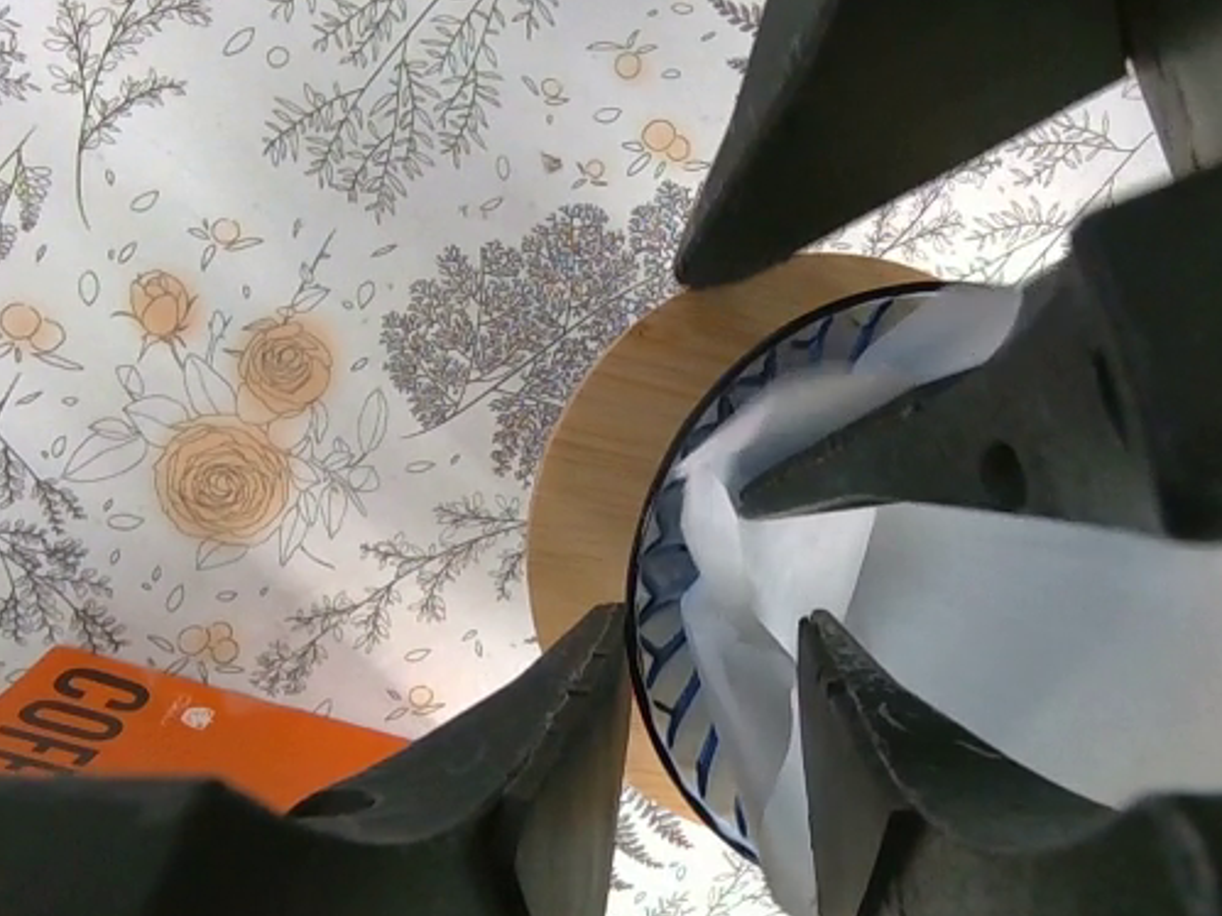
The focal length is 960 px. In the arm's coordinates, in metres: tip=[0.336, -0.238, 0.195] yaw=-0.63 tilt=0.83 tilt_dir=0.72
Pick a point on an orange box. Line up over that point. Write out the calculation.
Orange box: at (86, 713)
Spot straight below the gripper: (692, 608)
Error right in the picture ≈ -0.146 m
Error up in the picture ≈ -0.052 m
Picture right, in the arm's axes = (cos(yaw), sin(yaw)) = (cos(-0.63), sin(-0.63)) = (0.808, -0.589)
Picture up, in the arm's axes = (-sin(yaw), cos(yaw)) = (0.589, 0.808)
Move = error right * picture right + error up * picture up = -0.146 * (0.808, -0.589) + (-0.052) * (0.589, 0.808) = (-0.149, 0.044) m
Target = tip + move = (0.336, -0.238) + (-0.149, 0.044) = (0.187, -0.194) m
Length of the move = sqrt((-0.149)^2 + 0.044^2) = 0.155 m
Lined up before moving (within 0.02 m)? 0.155 >= 0.02, so no
